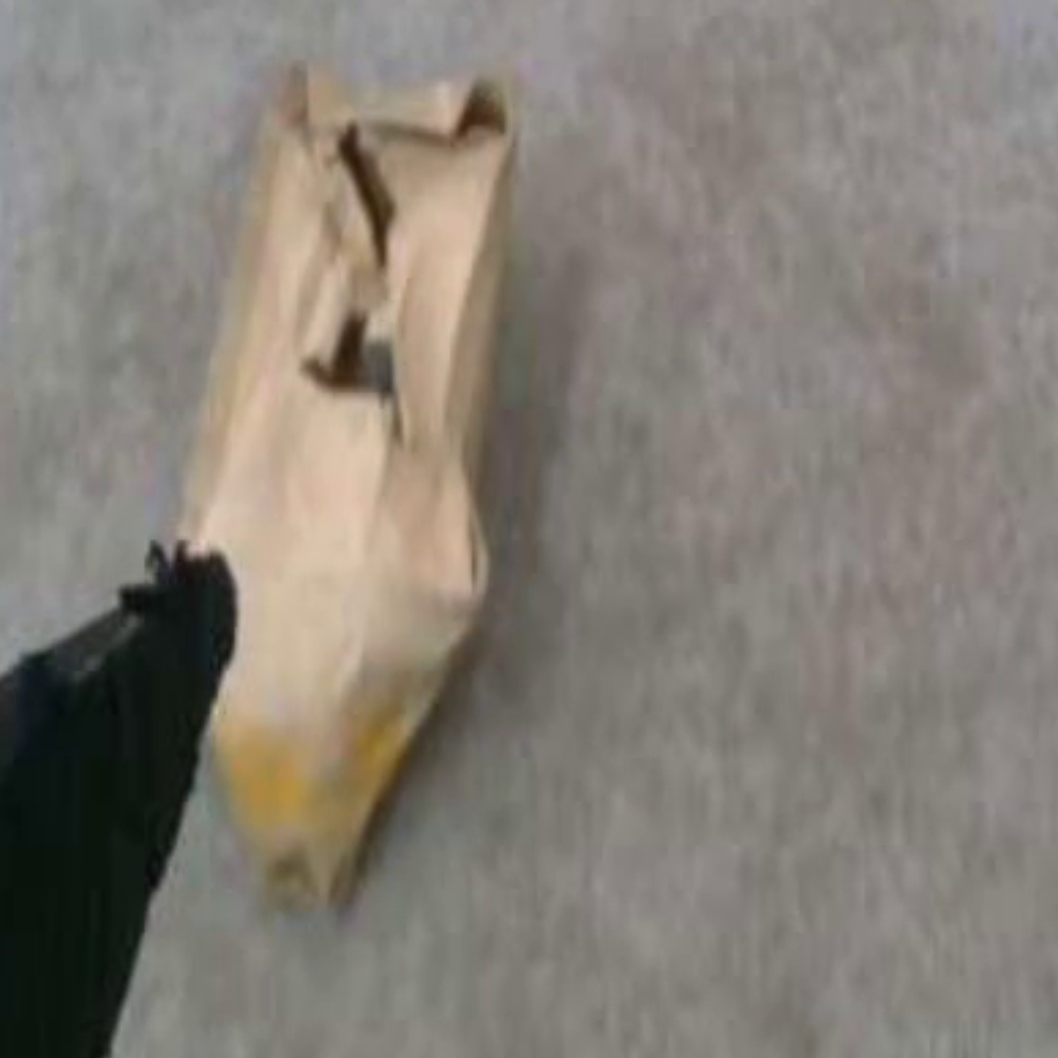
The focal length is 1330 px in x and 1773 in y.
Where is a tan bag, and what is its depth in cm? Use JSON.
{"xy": [344, 396], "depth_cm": 34.4}
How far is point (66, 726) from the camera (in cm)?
9.4
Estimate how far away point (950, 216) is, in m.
0.41
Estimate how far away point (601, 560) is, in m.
0.37
